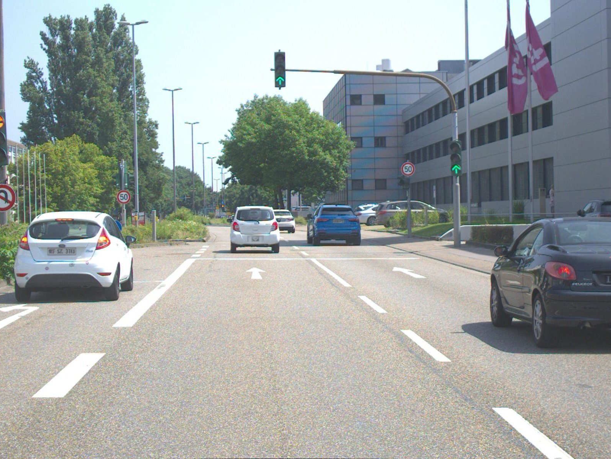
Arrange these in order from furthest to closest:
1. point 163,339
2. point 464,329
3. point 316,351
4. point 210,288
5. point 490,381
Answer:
point 210,288, point 464,329, point 163,339, point 316,351, point 490,381

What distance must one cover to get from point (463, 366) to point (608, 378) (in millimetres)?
1415

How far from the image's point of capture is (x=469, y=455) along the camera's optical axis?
315 inches

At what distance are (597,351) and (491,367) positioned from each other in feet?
6.22

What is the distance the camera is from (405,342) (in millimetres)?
14487

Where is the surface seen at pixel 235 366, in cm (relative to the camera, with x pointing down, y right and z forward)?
(127, -65, 1229)

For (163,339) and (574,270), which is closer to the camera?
(574,270)

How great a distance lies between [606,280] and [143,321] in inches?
269

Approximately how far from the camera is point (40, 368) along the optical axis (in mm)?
12224

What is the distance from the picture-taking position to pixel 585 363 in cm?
1260

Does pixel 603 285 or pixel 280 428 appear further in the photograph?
pixel 603 285

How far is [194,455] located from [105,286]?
13.7 m

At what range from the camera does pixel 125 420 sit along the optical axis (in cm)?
926

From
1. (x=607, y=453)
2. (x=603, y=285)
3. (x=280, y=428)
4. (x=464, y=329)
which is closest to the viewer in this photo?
(x=607, y=453)

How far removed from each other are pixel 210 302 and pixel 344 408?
10.4 metres

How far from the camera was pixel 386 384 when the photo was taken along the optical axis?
1119 cm

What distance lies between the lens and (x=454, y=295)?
2189 cm

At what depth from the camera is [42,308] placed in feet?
63.8

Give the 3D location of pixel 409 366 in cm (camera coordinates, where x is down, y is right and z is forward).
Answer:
(128, 99, 1242)

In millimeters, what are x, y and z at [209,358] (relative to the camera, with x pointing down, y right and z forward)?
(1271, -952, 13029)

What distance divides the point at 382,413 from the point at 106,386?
2622 mm

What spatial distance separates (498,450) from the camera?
8.17 metres
